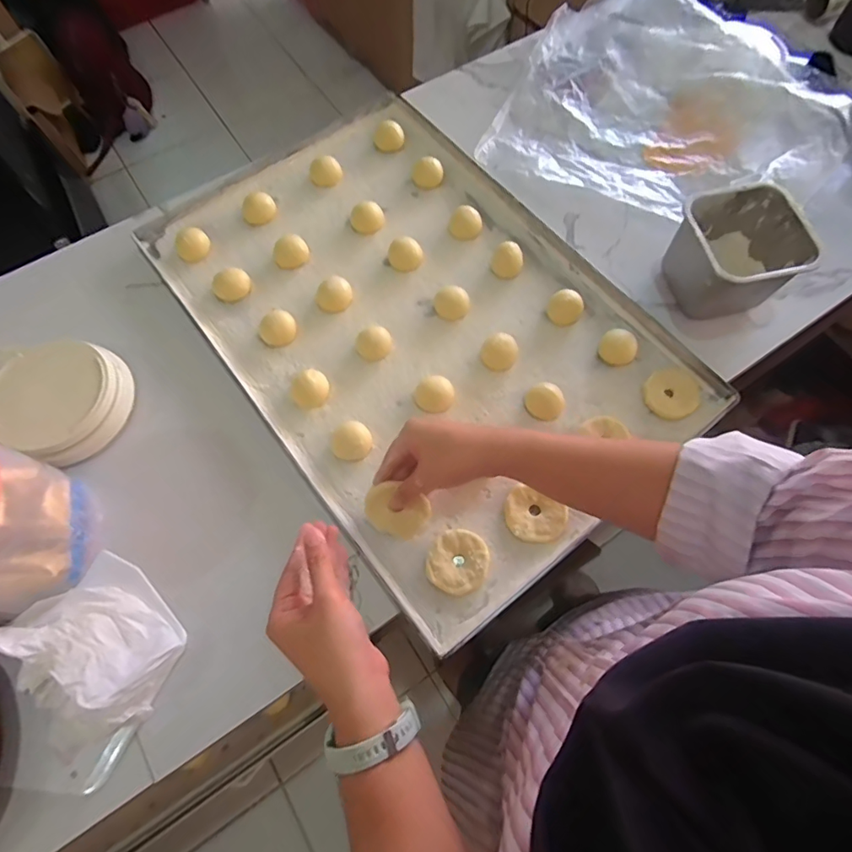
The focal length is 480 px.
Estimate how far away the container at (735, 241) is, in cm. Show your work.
Edges: (664, 281), (802, 212)
Actual size ≈ 17.3 cm
Size in pixels = √((802 - 664)² + (281 - 212)²) = 154 px
Distance from the camera = focal length · actual size / size in pixels = 480 · 17.3 / 154 = 53.9 cm
